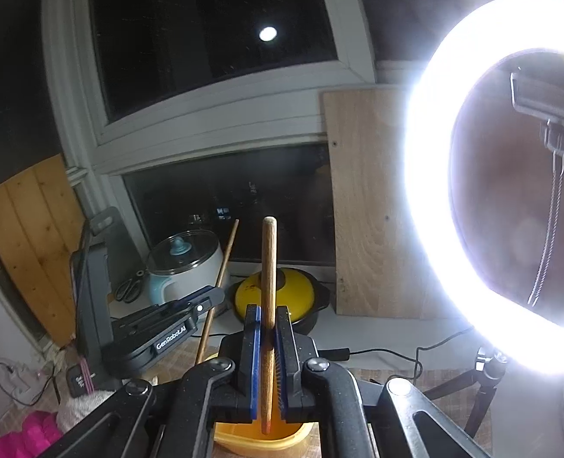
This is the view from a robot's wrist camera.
- Let me know the depth of the point at column 372, row 249. A rough figure will do. Write numbers in words.
- forty-four centimetres
- How much distance lies between the point at column 342, row 155 and the point at column 114, row 202, point to point? A rough figure will do. Write numbers in words.
- sixty-five centimetres
- Which object has the greater depth, the point at column 235, row 147 or the point at column 114, row 202?
- the point at column 114, row 202
- When you look at this photo, can you tell me which of the two, the point at column 465, row 280 or the point at column 342, row 155, is positioned farther away from the camera that took it?
- the point at column 342, row 155
- Depth reading at the point at column 223, row 20? A rough figure will do. Write numbers in words.
- thirty-nine centimetres
- If I'm looking through this camera, how far away is the point at column 238, row 20? A rough figure will do. Write numbers in words.
- thirty-eight centimetres
